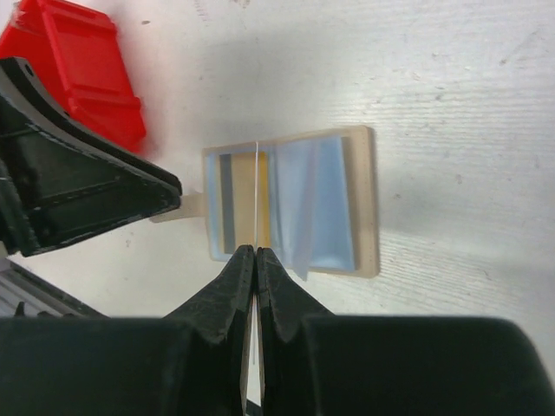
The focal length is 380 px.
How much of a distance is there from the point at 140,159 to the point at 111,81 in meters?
0.196

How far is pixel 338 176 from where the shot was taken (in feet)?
0.868

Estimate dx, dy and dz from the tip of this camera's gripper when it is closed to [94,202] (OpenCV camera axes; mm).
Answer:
(-91, -21, 52)

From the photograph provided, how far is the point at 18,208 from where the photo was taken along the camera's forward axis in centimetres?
18.0

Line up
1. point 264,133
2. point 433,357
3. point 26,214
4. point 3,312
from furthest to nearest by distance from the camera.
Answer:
point 3,312, point 264,133, point 26,214, point 433,357

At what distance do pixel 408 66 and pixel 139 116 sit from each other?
0.887ft

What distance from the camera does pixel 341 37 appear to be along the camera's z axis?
26.1 cm

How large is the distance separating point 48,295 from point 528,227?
617mm

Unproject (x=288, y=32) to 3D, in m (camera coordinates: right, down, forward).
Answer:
(0.008, -0.132, 0.283)

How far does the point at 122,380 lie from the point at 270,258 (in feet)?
0.311

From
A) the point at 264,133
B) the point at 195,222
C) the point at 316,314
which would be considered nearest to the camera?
the point at 316,314

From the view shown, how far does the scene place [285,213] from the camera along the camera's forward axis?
0.966 feet

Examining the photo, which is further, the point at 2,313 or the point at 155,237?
the point at 2,313

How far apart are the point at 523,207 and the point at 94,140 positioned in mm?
242

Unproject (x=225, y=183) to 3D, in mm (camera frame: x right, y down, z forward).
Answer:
(-45, -21, 324)

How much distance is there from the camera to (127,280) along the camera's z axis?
0.438m

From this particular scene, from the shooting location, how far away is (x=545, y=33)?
0.199 meters

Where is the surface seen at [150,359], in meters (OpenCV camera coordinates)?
(-0.010, 0.012, 0.030)

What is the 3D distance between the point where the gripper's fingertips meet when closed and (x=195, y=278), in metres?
0.238

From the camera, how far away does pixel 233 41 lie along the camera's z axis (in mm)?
312

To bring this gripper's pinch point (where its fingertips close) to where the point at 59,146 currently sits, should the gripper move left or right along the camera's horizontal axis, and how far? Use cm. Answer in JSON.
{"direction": "left", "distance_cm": 10.1}

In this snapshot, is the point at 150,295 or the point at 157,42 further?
the point at 150,295

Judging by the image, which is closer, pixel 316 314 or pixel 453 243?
pixel 316 314

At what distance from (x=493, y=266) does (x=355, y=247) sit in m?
0.085

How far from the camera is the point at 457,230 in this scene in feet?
0.763

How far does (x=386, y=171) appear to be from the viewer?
253mm

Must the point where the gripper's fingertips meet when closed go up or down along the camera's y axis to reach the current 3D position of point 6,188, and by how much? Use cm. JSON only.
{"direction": "up", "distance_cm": 2.7}
